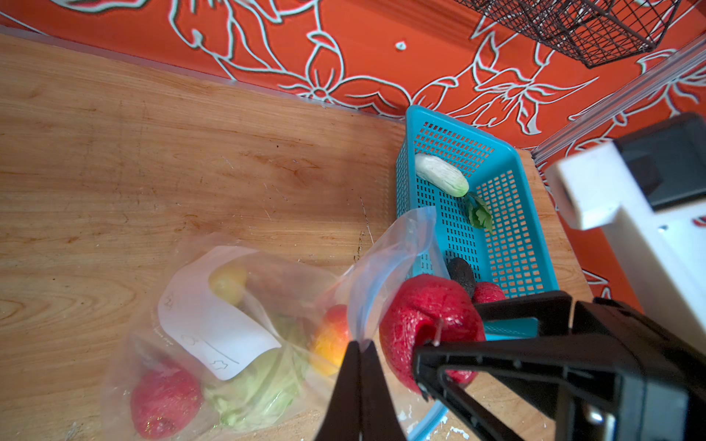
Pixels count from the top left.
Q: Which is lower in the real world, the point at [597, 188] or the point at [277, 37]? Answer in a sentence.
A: The one that's lower is the point at [277, 37].
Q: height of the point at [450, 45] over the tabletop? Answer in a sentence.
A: Measured up from the tabletop, the point at [450, 45] is at 0.161 meters.
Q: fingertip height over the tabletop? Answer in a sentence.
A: To bring its tips level with the tabletop, the hand must descend 0.261 meters.
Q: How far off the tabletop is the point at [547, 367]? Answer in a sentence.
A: The point at [547, 367] is 0.284 meters above the tabletop.
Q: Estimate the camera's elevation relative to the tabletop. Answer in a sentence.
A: The lens's height over the tabletop is 0.360 meters.
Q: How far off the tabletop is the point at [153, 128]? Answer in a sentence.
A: Measured up from the tabletop, the point at [153, 128] is at 0.000 meters.
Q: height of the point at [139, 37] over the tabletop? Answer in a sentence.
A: Relative to the tabletop, the height of the point at [139, 37] is 0.018 meters.
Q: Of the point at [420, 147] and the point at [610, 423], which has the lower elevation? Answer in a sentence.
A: Of the point at [420, 147] and the point at [610, 423], the point at [420, 147] is lower.
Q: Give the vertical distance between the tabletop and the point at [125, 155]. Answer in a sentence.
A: The point at [125, 155] is 0.000 meters above the tabletop.
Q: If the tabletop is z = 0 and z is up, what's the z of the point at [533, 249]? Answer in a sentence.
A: Relative to the tabletop, the height of the point at [533, 249] is 0.089 meters.
